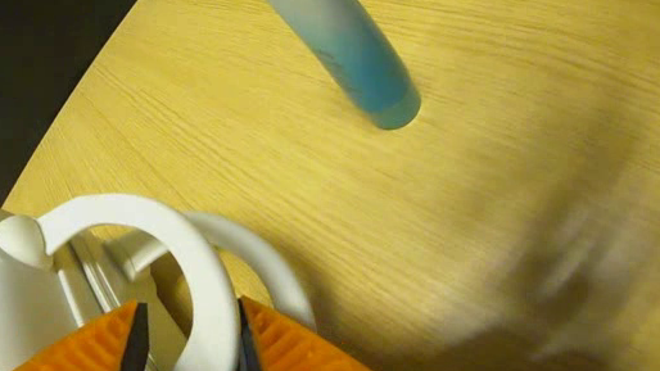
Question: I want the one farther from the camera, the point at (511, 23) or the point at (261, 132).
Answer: The point at (261, 132)

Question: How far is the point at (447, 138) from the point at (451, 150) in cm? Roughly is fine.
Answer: 1 cm

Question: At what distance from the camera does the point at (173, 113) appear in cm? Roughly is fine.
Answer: 33 cm

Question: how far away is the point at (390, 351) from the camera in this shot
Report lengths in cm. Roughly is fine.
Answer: 18 cm

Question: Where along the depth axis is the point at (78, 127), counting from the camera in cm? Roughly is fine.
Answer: 41 cm

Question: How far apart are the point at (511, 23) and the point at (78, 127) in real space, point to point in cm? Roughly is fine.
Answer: 45 cm

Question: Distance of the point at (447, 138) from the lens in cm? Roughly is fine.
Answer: 21 cm

